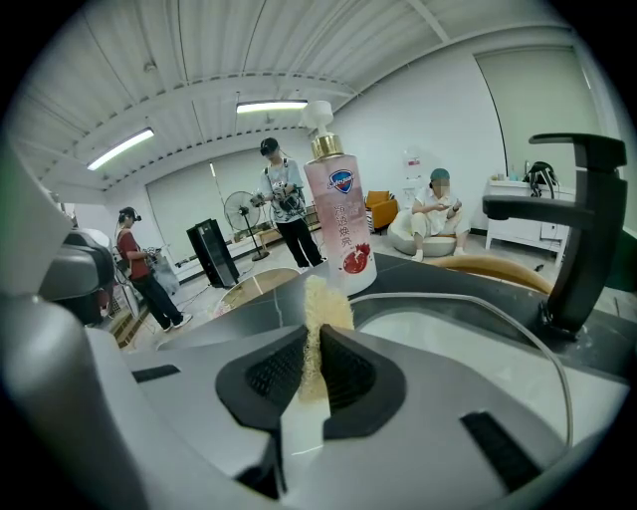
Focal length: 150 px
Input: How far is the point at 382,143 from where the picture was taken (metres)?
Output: 2.282 metres
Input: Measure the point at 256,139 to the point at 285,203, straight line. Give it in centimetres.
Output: 317.2 centimetres
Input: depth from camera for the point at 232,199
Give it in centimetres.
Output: 261.2 centimetres
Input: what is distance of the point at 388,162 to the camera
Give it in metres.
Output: 2.371 metres
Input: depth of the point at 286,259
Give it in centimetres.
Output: 274.0 centimetres
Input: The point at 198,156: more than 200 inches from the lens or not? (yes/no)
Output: no
